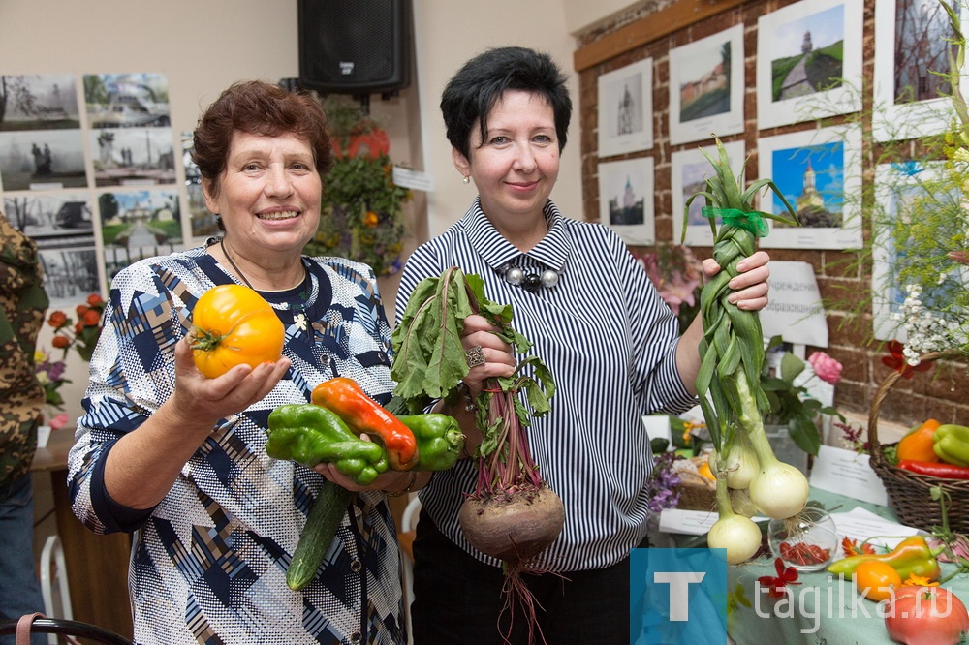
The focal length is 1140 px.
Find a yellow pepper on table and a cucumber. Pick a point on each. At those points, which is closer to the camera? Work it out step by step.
Yellow pepper on table: at (898, 560), depth ≈ 161.0 cm
Cucumber: at (317, 534), depth ≈ 135.4 cm
Compare the depths: 135.4 < 161.0
Closer to the camera: cucumber
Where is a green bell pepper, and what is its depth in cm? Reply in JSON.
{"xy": [322, 442], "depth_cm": 130.4}
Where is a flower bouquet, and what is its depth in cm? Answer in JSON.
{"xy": [359, 193], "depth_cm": 295.9}
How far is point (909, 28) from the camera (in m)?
1.94
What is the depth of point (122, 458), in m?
1.28
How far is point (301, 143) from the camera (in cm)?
144.4
